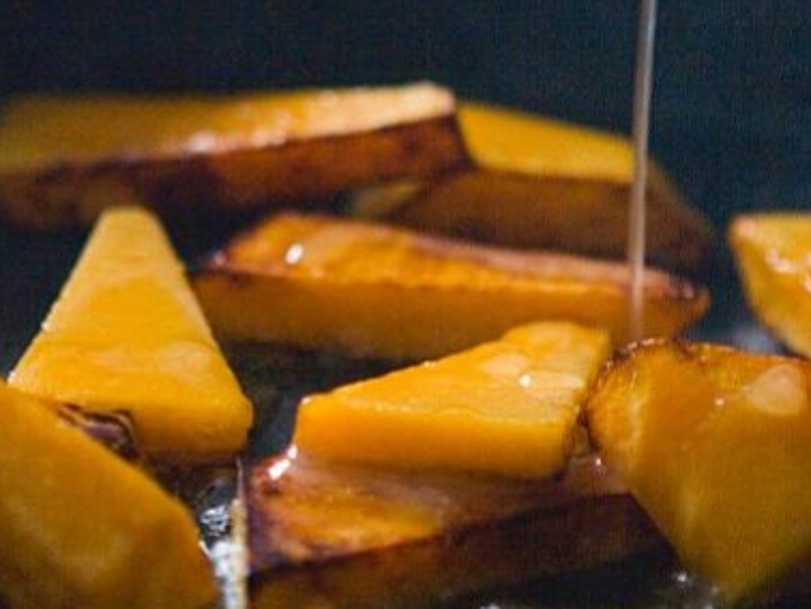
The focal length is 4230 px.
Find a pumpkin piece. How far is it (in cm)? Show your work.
Location: (410, 288)
Endpoints: (194, 284), (702, 301)
Size in the image = sqrt((702 - 194)^2 + (301 - 284)^2) = 508 px
Physical size ≈ 5.7 cm
Depth = focal length * physical size / size in the image = 4230 * 5.7 / 508 = 47.5 cm
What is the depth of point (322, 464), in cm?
43.4
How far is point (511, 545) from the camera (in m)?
0.43
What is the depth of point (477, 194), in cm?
49.8
